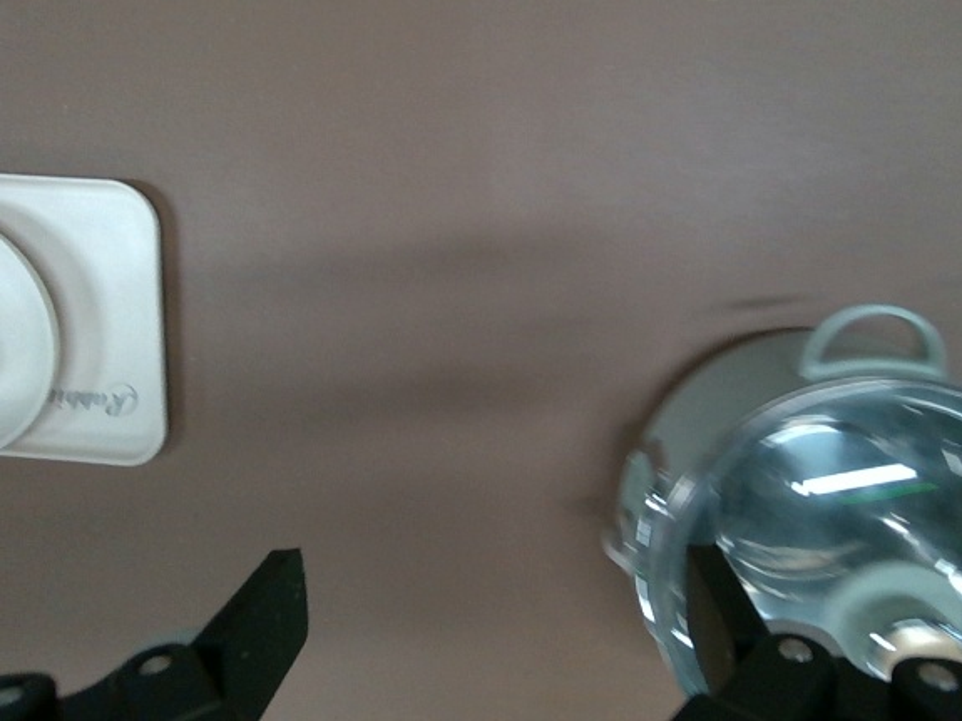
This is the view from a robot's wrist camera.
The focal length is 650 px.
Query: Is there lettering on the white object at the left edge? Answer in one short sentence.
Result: Yes, there is grey script lettering near its lower corner.
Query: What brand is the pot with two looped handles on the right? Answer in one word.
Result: Unknown
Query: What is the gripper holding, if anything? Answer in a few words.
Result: Nothing, its jaws are open
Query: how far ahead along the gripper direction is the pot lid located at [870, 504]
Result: 25.0 cm.
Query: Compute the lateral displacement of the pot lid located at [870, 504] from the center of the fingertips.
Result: Right: 23.2 cm.
